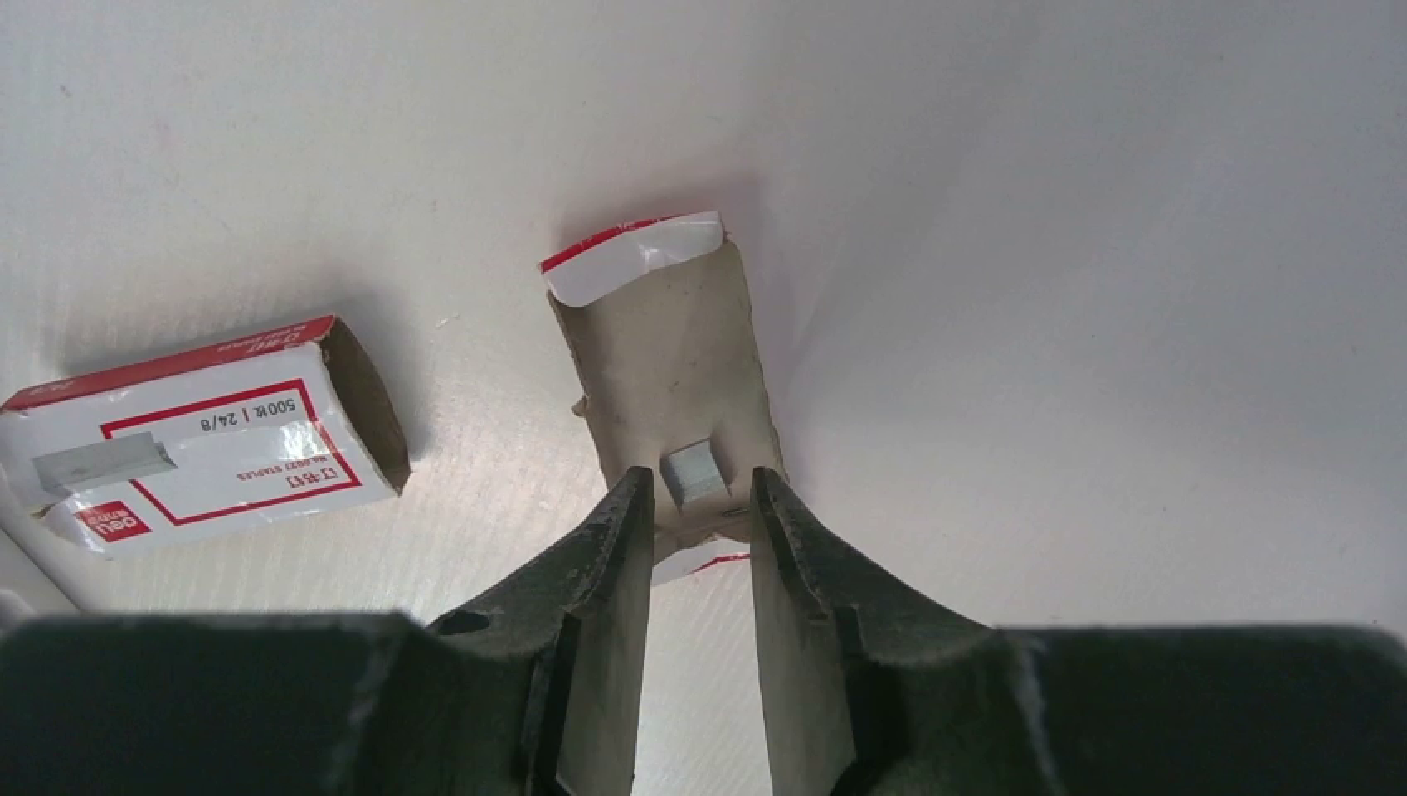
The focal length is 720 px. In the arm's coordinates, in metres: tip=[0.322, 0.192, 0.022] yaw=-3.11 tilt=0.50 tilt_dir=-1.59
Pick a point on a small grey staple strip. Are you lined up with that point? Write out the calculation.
Small grey staple strip: pixel (696, 475)
Where the gripper would land: (700, 466)
Gap right in the picture ≈ -0.001 m
Gap up in the picture ≈ -0.002 m
Picture right, in the arm's axes = (cos(yaw), sin(yaw)) = (cos(-3.11), sin(-3.11)) = (-1.000, -0.032)
Picture up, in the arm's axes = (-sin(yaw), cos(yaw)) = (0.032, -1.000)
Move = gap right * picture right + gap up * picture up = -0.001 * (-1.000, -0.032) + (-0.002) * (0.032, -1.000) = (0.001, 0.002) m
New position = tip + move = (0.322, 0.192) + (0.001, 0.002) = (0.323, 0.194) m
Distance to move = sqrt(0.001^2 + 0.002^2) = 0.002 m
Lined up (within 0.02 m)? 0.002 < 0.02, so yes
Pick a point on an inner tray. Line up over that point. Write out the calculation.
Inner tray: pixel (674, 373)
Where the gripper would land: (700, 466)
Gap right in the picture ≈ -0.005 m
Gap up in the picture ≈ 0.021 m
Picture right, in the arm's axes = (cos(yaw), sin(yaw)) = (cos(-3.11), sin(-3.11)) = (-1.000, -0.032)
Picture up, in the arm's axes = (-sin(yaw), cos(yaw)) = (0.032, -1.000)
Move = gap right * picture right + gap up * picture up = -0.005 * (-1.000, -0.032) + 0.021 * (0.032, -1.000) = (0.006, -0.021) m
New position = tip + move = (0.322, 0.192) + (0.006, -0.021) = (0.328, 0.171) m
Distance to move = sqrt(0.006^2 + (-0.021)^2) = 0.022 m
Lined up before moving (within 0.02 m)? 0.022 >= 0.02, so no
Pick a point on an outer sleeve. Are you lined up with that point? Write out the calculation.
Outer sleeve: pixel (199, 435)
Where the gripper would land: (700, 466)
Gap right in the picture ≈ -0.098 m
Gap up in the picture ≈ 0.013 m
Picture right, in the arm's axes = (cos(yaw), sin(yaw)) = (cos(-3.11), sin(-3.11)) = (-1.000, -0.032)
Picture up, in the arm's axes = (-sin(yaw), cos(yaw)) = (0.032, -1.000)
Move = gap right * picture right + gap up * picture up = -0.098 * (-1.000, -0.032) + 0.013 * (0.032, -1.000) = (0.098, -0.010) m
New position = tip + move = (0.322, 0.192) + (0.098, -0.010) = (0.420, 0.182) m
Distance to move = sqrt(0.098^2 + (-0.010)^2) = 0.099 m
Lined up (within 0.02 m)? 0.099 >= 0.02, so no
